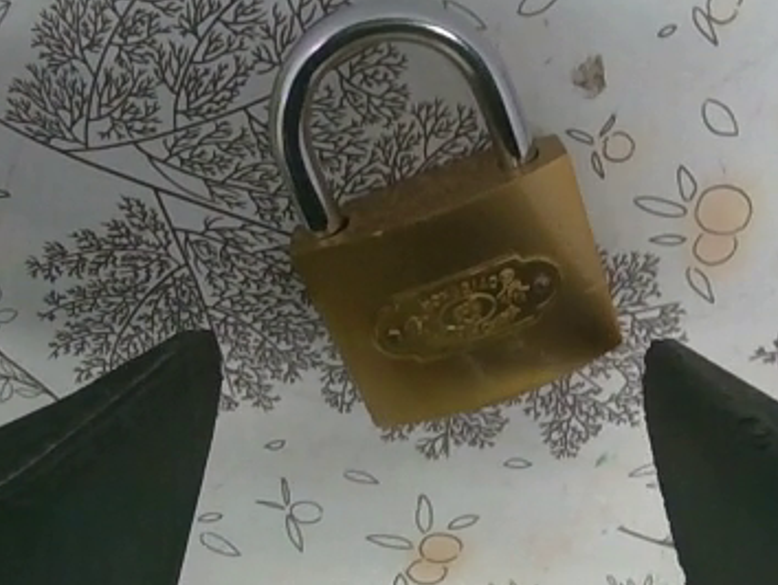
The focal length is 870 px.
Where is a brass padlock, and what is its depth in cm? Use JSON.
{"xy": [456, 280], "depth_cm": 13.9}
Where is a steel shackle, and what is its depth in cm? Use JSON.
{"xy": [416, 20], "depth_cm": 13.3}
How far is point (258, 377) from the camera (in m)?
0.166
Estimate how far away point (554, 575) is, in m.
0.199
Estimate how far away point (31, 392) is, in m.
0.164
